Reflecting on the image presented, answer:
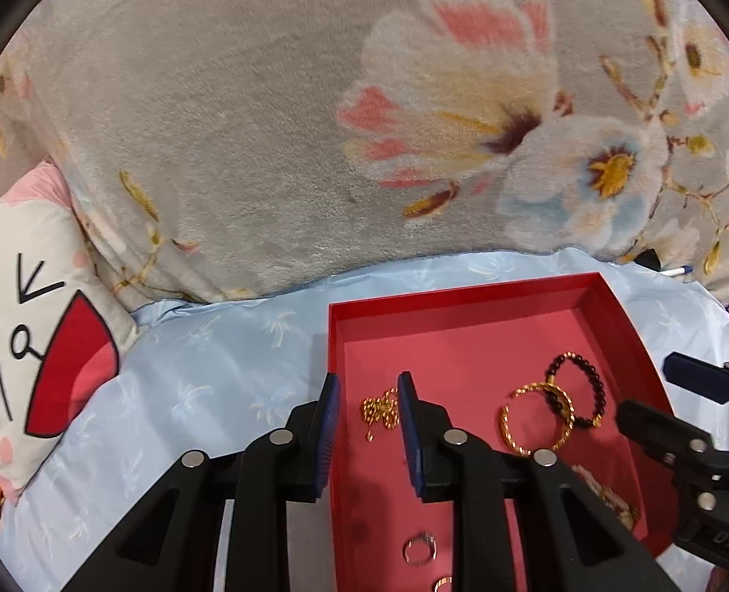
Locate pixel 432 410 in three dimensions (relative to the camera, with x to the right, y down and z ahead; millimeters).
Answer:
(22, 38, 91)

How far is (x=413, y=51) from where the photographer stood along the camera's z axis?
5.95 inches

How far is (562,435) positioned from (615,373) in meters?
0.081

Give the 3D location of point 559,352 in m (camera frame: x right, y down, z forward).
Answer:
(0.168, 0.048, 0.213)

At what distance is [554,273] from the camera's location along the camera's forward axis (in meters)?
0.276

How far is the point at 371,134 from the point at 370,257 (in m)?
0.133

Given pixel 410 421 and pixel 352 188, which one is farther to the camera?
pixel 352 188

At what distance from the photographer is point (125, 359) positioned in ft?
0.826

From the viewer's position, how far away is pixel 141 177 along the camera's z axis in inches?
8.39

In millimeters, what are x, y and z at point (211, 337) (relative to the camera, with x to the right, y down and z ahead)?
(-159, 43, 277)

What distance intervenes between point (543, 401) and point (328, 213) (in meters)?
0.243

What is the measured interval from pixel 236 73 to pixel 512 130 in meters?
0.218

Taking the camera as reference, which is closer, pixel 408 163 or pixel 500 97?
pixel 500 97

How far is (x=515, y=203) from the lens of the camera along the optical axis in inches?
9.84

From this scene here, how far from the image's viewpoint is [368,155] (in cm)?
22.1

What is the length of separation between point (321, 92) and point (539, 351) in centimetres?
26.7

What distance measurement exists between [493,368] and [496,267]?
12.1 cm

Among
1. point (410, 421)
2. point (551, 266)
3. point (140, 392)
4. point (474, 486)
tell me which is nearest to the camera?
point (474, 486)

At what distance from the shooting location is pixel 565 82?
14.7 cm

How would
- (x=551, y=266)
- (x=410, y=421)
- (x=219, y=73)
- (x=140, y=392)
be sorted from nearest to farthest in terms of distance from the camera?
(x=410, y=421)
(x=219, y=73)
(x=140, y=392)
(x=551, y=266)

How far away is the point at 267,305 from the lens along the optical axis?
314mm

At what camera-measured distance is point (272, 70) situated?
161 millimetres
